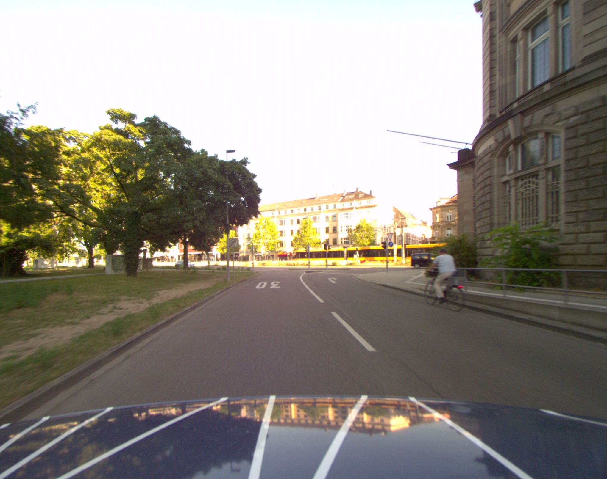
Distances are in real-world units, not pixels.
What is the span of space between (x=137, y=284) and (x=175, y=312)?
9099mm

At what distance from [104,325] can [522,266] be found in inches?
506

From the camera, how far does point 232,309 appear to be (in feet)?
27.8

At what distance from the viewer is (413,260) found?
108 ft

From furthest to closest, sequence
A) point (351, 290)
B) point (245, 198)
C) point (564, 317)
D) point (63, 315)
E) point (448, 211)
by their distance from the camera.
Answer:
1. point (448, 211)
2. point (245, 198)
3. point (351, 290)
4. point (63, 315)
5. point (564, 317)

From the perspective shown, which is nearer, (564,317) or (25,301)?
(564,317)

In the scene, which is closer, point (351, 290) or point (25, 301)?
point (25, 301)

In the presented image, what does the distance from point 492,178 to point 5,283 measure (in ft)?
87.7

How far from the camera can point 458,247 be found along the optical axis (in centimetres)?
1393

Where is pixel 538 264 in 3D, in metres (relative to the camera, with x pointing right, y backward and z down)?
(7.58, -9.84, 0.86)

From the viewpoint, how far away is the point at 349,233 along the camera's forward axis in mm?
69858

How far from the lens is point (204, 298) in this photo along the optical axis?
10.2 metres

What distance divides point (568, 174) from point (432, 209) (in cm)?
6750

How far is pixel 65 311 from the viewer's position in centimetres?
712

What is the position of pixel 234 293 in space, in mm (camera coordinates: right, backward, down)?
(-3440, -12785, 2620)

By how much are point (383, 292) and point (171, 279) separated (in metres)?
14.3

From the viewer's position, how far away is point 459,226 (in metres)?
17.6

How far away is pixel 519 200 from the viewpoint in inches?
468

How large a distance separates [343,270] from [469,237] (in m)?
18.9

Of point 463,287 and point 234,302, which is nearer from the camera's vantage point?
point 463,287

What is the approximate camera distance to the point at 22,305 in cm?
670

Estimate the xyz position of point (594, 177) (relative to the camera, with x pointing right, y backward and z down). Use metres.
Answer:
(8.80, -9.60, -1.83)

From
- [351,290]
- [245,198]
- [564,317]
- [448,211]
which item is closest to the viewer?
[564,317]
